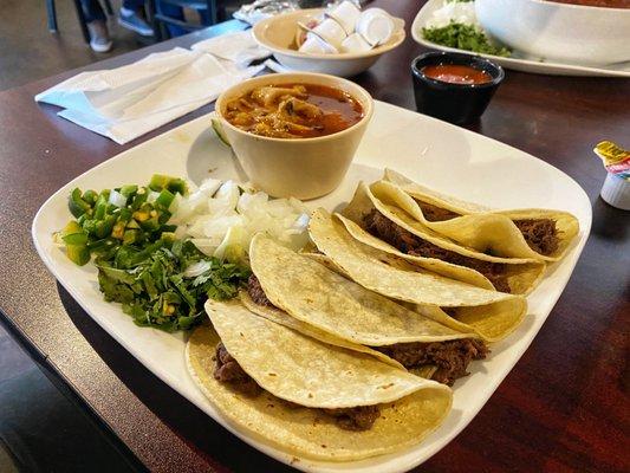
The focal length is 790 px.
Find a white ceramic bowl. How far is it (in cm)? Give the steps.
Location: (297, 153)
Edges: (232, 147), (359, 141)
Apparent span = sqrt((359 - 232)**2 + (147 - 141)**2) = 127 px
Physical span ~ 8.8 cm
Depth = focal length * physical span / apparent span = 790 * 8.8 / 127 = 54.7 cm
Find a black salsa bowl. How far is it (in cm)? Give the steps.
Location: (454, 92)
Edges: (414, 86), (495, 89)
Apparent span = sqrt((495 - 414)**2 + (89 - 86)**2) = 81 px
Physical span ~ 6.6 cm
Depth = focal length * physical span / apparent span = 790 * 6.6 / 81 = 64.4 cm
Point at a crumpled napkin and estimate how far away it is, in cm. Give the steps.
Location: (147, 91)
Edges: (38, 101), (262, 65)
Apparent span = sqrt((262 - 38)**2 + (101 - 65)**2) = 227 px
Physical span ~ 19.3 cm
Depth = focal length * physical span / apparent span = 790 * 19.3 / 227 = 67.2 cm
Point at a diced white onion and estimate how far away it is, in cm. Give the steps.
Location: (239, 219)
Edges: (173, 215), (307, 222)
Apparent span = sqrt((307 - 173)**2 + (222 - 215)**2) = 134 px
Physical span ~ 8.8 cm
Depth = focal length * physical span / apparent span = 790 * 8.8 / 134 = 51.9 cm
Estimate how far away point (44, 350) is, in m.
0.463
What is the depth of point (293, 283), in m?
0.463
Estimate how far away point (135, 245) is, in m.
0.492
